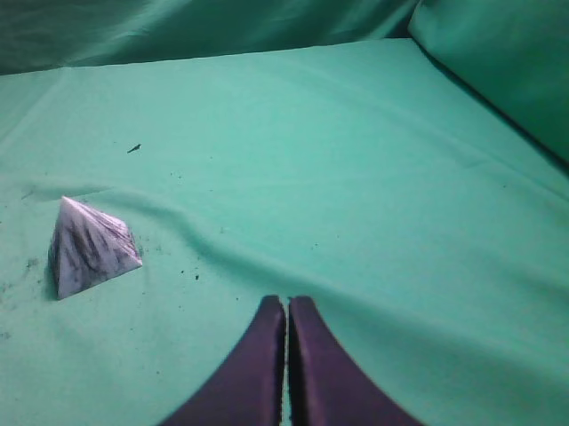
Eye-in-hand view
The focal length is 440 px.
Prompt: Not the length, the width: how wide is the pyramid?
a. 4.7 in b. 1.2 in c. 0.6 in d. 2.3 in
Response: d. 2.3 in

